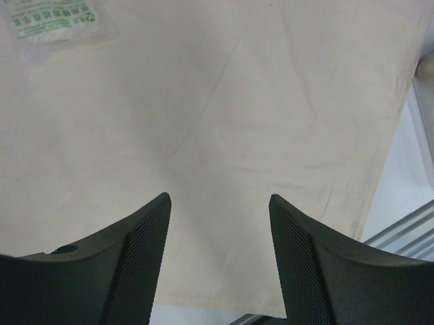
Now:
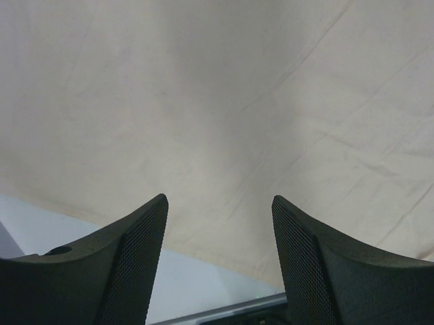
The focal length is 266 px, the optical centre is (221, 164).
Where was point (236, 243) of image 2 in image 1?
[187, 278]
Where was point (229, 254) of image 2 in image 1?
[184, 290]
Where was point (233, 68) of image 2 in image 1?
[147, 132]
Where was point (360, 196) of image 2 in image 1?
hidden
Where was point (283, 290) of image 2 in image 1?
[243, 312]
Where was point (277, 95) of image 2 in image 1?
[188, 145]
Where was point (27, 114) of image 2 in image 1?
out of view
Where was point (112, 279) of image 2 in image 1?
on the gripper
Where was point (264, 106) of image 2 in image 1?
[180, 156]
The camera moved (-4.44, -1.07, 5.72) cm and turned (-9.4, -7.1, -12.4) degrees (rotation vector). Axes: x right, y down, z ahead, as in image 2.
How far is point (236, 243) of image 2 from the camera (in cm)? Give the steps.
In image 1: (187, 278)
Lens distortion: small
Without the rotation = (187, 278) rotated by (9.4, 7.1, 12.4) degrees = (203, 223)
Shift in x = 203 - 236 = -33 px
Pixels from centre = 203 - 221 = -18 px
Depth = (focal length · move right - pixels from centre · move ahead) / shift = (266 · (-4.44) - (-18) · 5.72) / (-33) = (-1181.04 - (-102.96)) / (-33) = -1078.08 / (-33) = 32.7 cm
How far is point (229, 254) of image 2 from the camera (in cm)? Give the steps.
In image 1: (184, 290)
Lens distortion: small
Without the rotation = (184, 290) rotated by (9.4, 7.1, 12.4) degrees = (198, 232)
Shift in x = 198 - 229 = -31 px
Pixels from centre = 198 - 221 = -23 px
Depth = (focal length · move right - pixels from centre · move ahead) / shift = (266 · (-4.44) - (-23) · 5.72) / (-31) = (-1181.04 - (-131.56)) / (-31) = -1049.48 / (-31) = 33.9 cm
